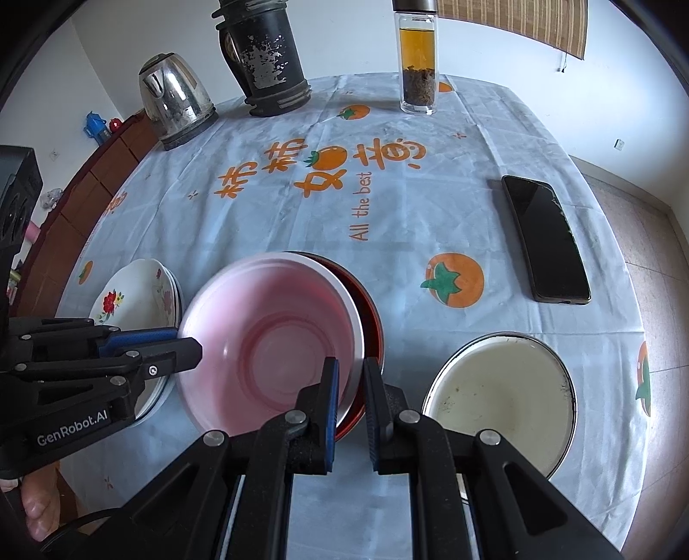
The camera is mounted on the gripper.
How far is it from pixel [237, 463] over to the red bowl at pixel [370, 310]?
103 mm
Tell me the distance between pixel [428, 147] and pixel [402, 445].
344 mm
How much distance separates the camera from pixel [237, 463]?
63 mm
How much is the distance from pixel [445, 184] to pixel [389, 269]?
131 mm
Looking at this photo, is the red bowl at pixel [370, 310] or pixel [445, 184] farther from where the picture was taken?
pixel [445, 184]
